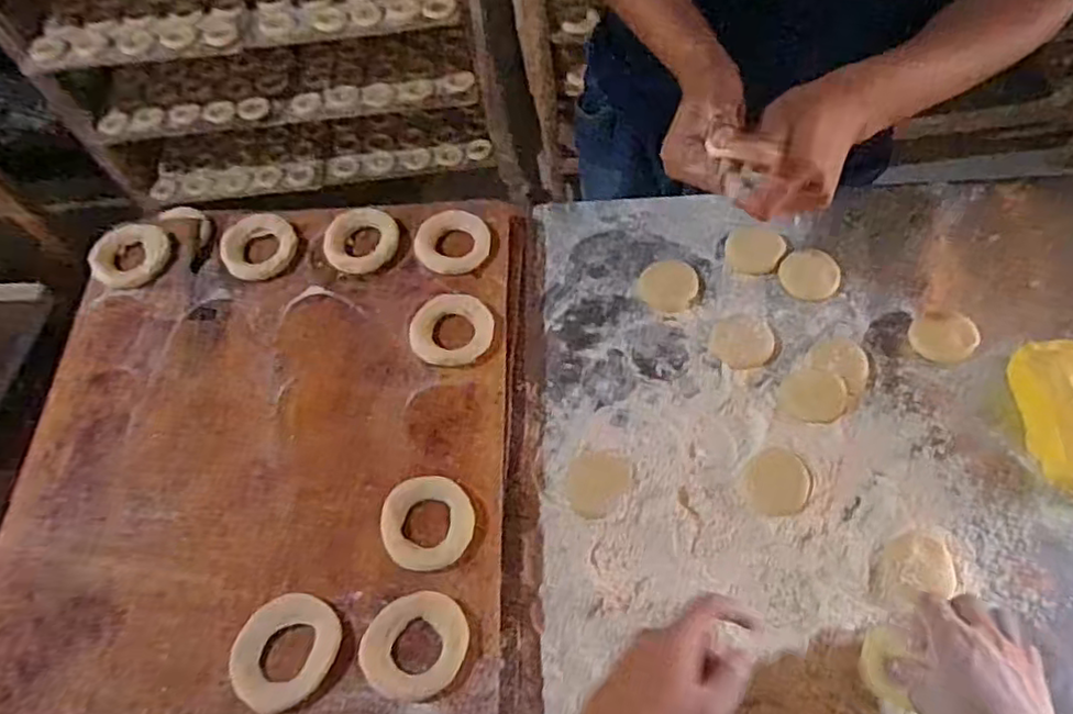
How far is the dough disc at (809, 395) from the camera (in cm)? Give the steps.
Edges: (776, 397), (851, 397)
Physical span ≈ 7.1 cm
Span in pixels = 851 - 776 = 75 px
Focal length ≈ 700 px
Distance from the camera = focal length * physical span / span in pixels = 700 * 7.1 / 75 = 66.3 cm
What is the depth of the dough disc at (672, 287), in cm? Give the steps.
Edges: (635, 287), (700, 287)
Physical span ≈ 6.8 cm
Span in pixels = 700 - 635 = 65 px
Distance from the camera = focal length * physical span / span in pixels = 700 * 6.8 / 65 = 73.2 cm
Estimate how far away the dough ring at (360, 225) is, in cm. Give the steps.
Edges: (322, 241), (400, 241)
Physical span ≈ 8.0 cm
Span in pixels = 400 - 322 = 78 px
Distance from the camera = focal length * physical span / span in pixels = 700 * 8.0 / 78 = 71.8 cm
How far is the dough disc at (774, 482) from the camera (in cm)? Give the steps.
Edges: (743, 482), (813, 482)
Physical span ≈ 6.3 cm
Span in pixels = 813 - 743 = 70 px
Distance from the camera = focal length * physical span / span in pixels = 700 * 6.3 / 70 = 63.0 cm
